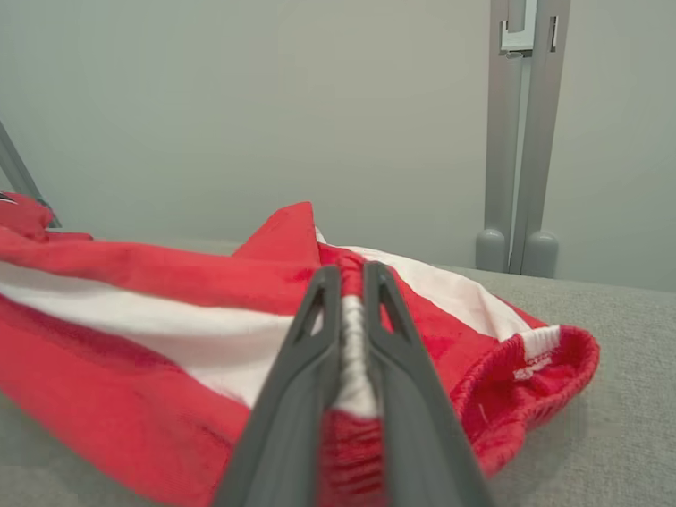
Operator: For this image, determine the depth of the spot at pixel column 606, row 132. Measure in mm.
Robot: Roughly 489 millimeters.
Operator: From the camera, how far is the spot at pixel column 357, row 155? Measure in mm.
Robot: Roughly 624 millimeters.
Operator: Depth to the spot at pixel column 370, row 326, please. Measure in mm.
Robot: Roughly 85 millimeters.
